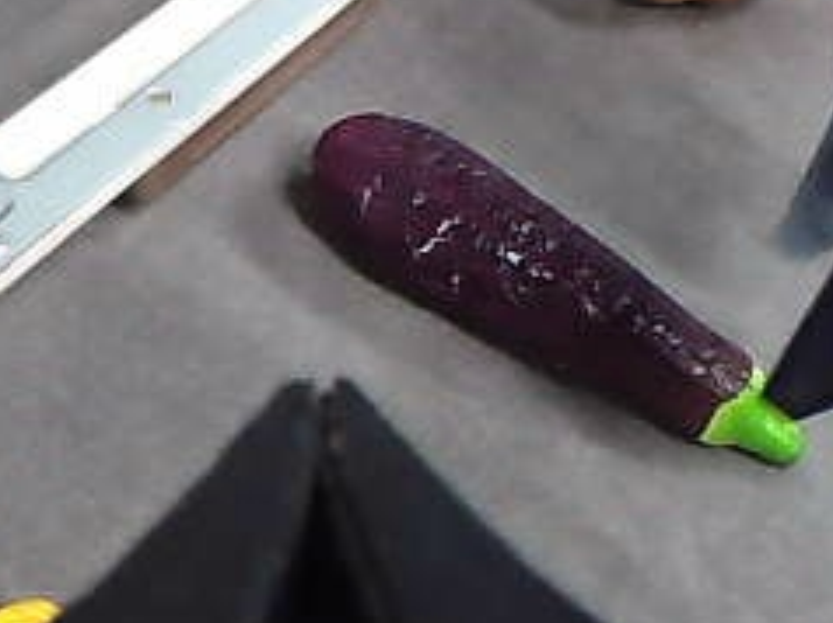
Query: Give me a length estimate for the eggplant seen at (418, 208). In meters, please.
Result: 0.169 m
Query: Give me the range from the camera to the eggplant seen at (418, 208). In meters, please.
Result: 0.482 m
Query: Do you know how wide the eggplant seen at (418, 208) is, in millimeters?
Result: 42 mm
